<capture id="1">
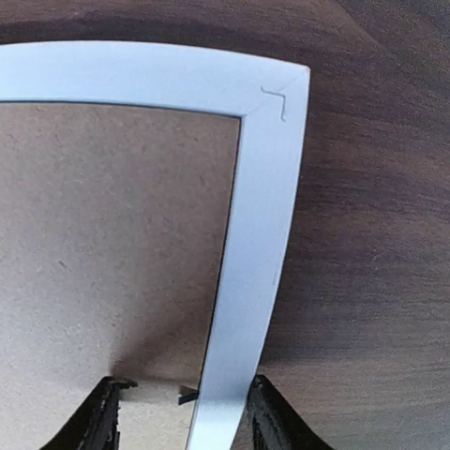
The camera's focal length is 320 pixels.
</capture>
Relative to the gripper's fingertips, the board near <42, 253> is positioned 0.040 m left, 0.045 m up and 0.011 m forward.
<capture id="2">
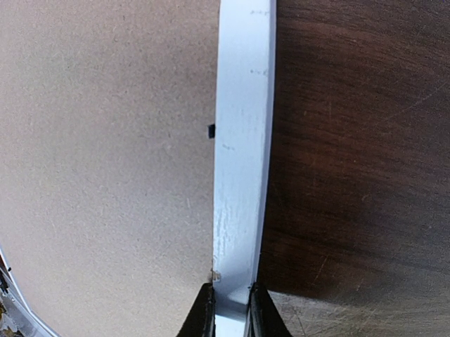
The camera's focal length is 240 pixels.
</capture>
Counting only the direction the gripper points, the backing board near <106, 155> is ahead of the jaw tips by 0.029 m.
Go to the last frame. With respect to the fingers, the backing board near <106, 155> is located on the left.
